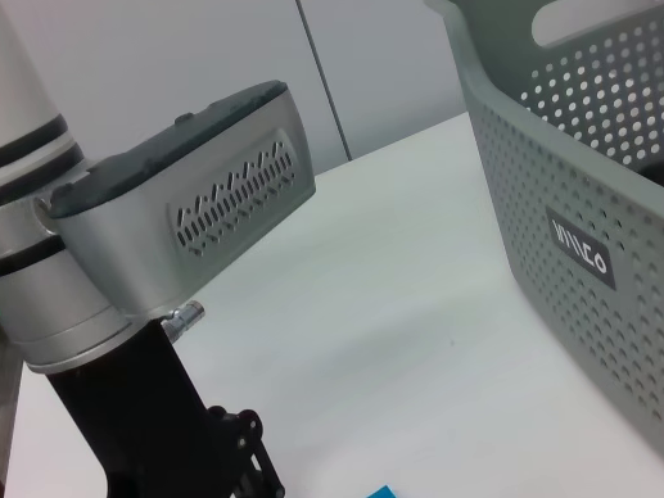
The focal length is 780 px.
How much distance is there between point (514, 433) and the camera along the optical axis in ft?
1.328

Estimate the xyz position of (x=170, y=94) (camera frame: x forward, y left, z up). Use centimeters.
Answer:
(75.0, 15.6, 14.9)

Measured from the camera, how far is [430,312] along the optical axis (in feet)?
1.692

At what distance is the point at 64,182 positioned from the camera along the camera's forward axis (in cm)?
28.4

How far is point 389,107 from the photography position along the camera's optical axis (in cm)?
80.3

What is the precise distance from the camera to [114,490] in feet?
1.031

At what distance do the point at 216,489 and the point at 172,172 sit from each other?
144mm

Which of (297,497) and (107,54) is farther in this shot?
(107,54)

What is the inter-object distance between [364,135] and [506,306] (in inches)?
14.15

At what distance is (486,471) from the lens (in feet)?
1.278

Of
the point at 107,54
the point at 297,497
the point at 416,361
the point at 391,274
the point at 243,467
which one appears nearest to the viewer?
the point at 243,467

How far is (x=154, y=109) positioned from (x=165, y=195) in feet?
1.684

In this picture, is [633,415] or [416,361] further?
[416,361]

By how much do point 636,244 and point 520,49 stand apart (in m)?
0.225

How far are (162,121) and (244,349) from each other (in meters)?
0.306

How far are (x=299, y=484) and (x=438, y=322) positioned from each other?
0.143m

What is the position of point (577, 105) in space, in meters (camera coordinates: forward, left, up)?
(0.510, -0.159, 0.093)

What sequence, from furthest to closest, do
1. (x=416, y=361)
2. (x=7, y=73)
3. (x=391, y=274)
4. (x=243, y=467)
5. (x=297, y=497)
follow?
(x=391, y=274), (x=416, y=361), (x=297, y=497), (x=243, y=467), (x=7, y=73)

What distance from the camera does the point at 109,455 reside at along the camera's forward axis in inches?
12.08

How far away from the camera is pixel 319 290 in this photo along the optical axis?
0.583m

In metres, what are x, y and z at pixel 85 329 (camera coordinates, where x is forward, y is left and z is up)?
(0.284, 0.090, -0.029)

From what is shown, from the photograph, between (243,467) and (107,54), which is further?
(107,54)

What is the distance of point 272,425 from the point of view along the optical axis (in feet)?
1.545
